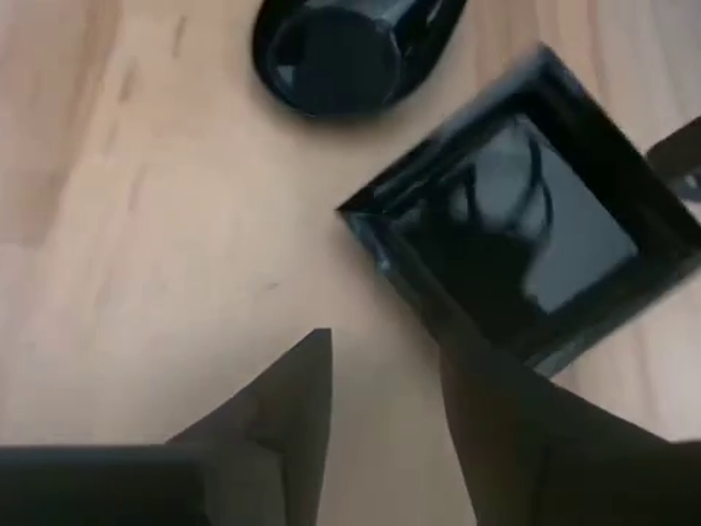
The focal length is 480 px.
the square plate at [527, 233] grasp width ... 6.1 cm
